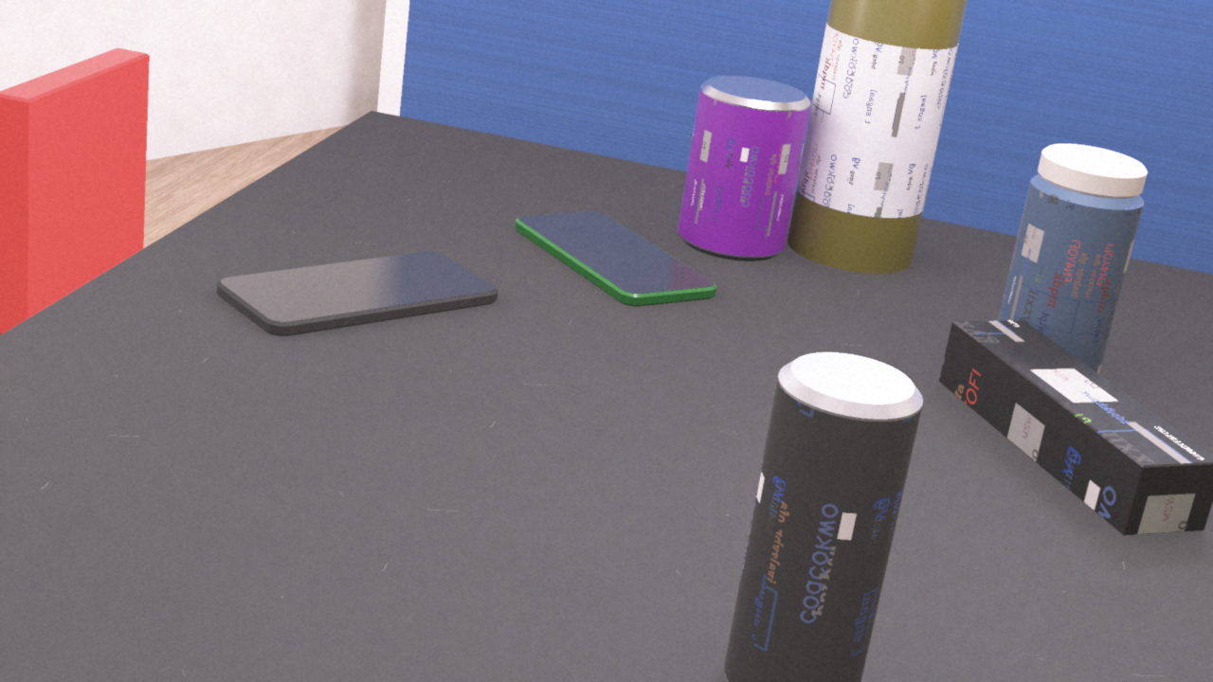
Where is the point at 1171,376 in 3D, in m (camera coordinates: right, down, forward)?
(0.348, 0.022, 1.045)

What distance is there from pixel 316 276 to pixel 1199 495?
49.8 centimetres

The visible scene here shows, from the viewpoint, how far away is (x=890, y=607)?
2.414ft

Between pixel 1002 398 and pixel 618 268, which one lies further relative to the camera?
pixel 618 268

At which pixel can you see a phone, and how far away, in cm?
(615,259), 108.5 cm

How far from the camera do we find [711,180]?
1122 mm

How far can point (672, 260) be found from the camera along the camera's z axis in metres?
1.096

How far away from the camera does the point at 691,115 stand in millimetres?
1416

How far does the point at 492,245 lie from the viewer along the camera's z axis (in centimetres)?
110.2

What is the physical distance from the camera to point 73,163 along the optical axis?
8.401 ft

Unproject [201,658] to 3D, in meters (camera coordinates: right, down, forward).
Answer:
(-0.151, 0.118, 0.633)

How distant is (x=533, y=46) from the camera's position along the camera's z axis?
4.683 feet

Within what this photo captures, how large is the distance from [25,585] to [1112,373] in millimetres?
657

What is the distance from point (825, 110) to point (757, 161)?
6.3 centimetres

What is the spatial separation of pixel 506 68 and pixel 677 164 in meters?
0.166

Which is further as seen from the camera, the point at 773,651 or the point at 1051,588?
the point at 1051,588

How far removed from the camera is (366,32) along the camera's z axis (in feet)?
12.426
